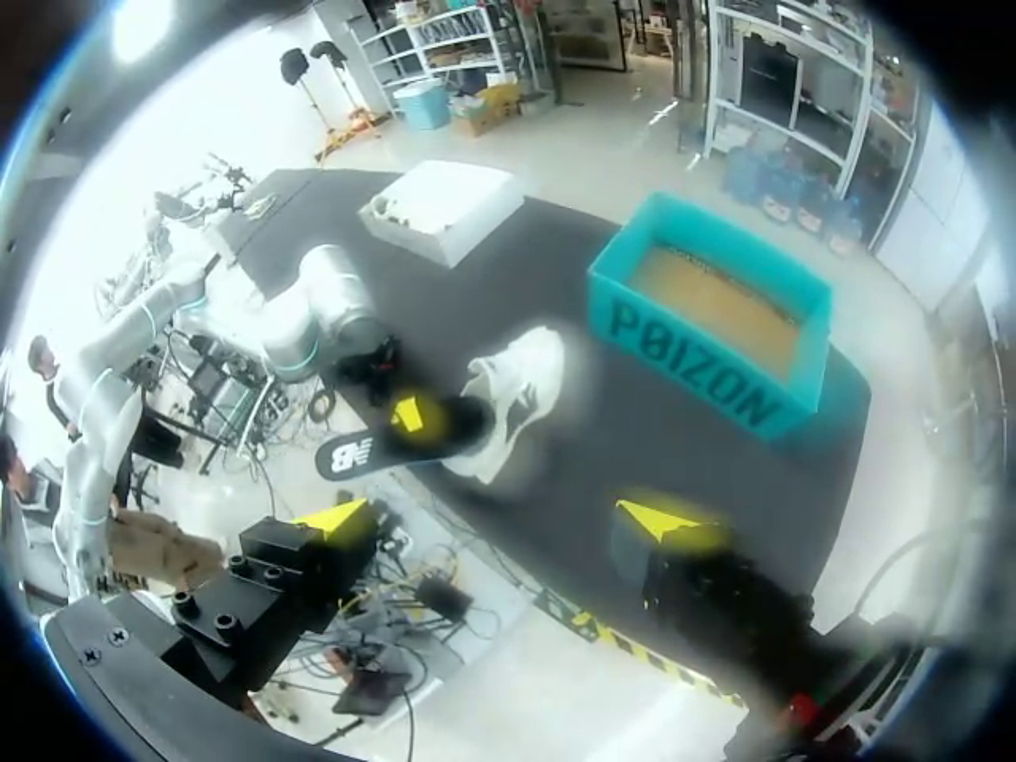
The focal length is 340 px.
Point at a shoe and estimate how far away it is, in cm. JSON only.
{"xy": [519, 380], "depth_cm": 49.7}
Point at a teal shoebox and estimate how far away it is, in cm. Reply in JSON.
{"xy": [767, 404], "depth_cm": 37.1}
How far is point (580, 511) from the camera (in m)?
0.48
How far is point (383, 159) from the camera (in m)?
2.91
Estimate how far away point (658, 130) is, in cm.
210.9
